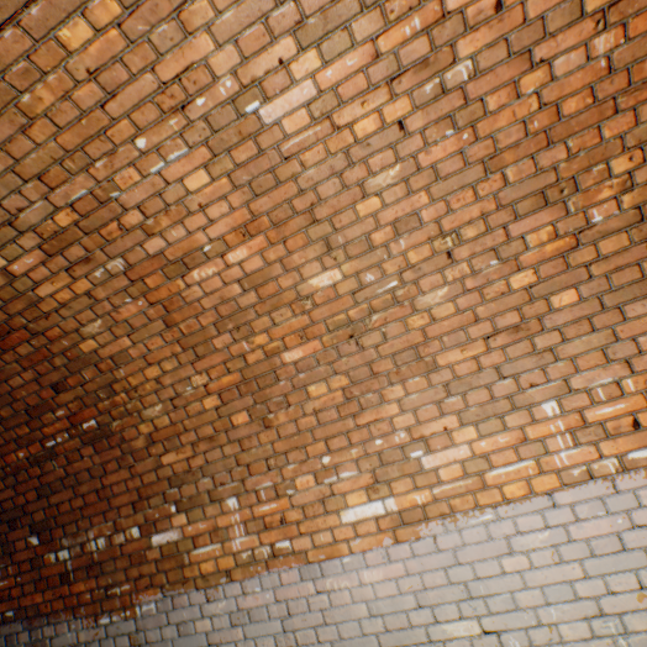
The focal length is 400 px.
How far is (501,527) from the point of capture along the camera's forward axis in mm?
2227

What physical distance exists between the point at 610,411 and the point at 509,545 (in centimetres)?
93

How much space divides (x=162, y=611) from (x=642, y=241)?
13.0 ft

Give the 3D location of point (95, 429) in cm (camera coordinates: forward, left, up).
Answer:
(310, 181, -84)

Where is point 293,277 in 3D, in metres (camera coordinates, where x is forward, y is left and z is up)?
(2.47, 0.19, 0.28)

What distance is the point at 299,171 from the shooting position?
2.17 meters

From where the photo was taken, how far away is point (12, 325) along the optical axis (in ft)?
9.07

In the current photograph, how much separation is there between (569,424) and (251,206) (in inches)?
85.4

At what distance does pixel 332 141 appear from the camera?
209 cm

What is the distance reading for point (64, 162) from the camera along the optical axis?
206 cm

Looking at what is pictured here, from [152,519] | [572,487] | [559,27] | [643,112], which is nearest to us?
[559,27]

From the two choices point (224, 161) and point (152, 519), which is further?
point (152, 519)

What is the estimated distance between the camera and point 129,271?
252 centimetres

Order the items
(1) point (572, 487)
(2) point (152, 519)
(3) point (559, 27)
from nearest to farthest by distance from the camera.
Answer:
(3) point (559, 27) < (1) point (572, 487) < (2) point (152, 519)

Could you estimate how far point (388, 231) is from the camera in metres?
2.30

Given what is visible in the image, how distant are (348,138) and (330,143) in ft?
0.32

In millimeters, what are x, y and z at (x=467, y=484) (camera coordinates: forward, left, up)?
(2319, -856, -961)

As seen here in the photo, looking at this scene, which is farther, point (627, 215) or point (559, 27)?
point (627, 215)

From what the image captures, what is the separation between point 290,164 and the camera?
2.15m

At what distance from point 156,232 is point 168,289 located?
0.38 metres

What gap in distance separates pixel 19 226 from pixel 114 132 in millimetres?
871

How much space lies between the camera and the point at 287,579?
2.60 m

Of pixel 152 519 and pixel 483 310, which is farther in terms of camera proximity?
pixel 152 519
